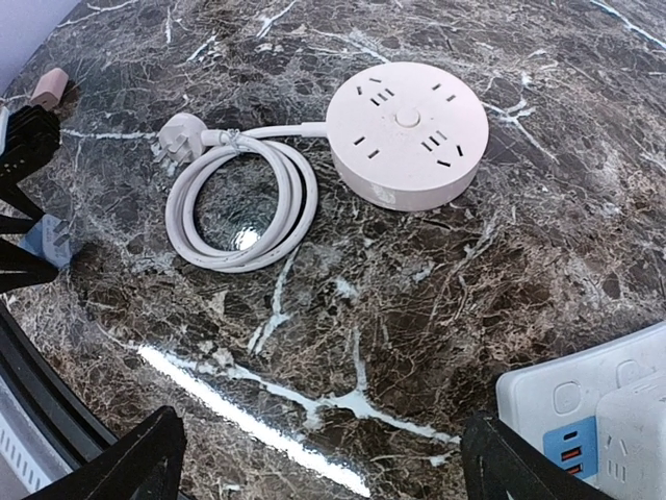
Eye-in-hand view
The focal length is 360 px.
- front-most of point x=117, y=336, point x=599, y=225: point x=599, y=225
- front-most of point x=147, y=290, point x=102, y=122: point x=147, y=290
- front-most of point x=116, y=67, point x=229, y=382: point x=229, y=382
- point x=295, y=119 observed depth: 9.8 inches
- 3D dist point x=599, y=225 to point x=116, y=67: 18.9 inches
